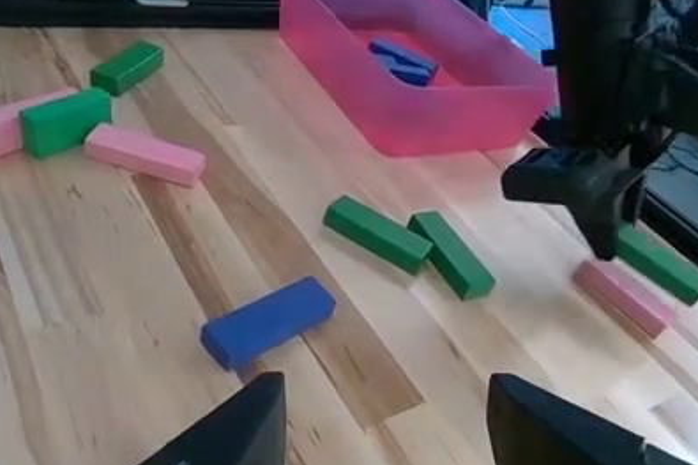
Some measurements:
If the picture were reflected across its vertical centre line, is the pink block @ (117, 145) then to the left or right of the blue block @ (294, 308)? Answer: right
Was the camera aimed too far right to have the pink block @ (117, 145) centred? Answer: yes
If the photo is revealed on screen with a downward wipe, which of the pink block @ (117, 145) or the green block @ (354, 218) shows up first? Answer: the pink block
